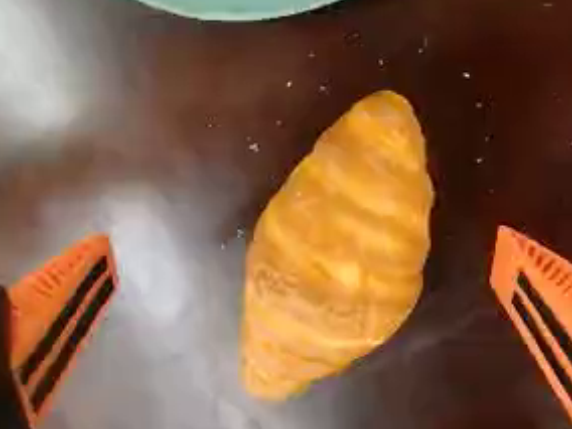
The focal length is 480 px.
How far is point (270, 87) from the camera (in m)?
0.214
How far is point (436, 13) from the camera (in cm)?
18.6
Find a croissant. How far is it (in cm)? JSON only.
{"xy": [337, 252], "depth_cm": 17.0}
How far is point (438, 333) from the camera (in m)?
0.209
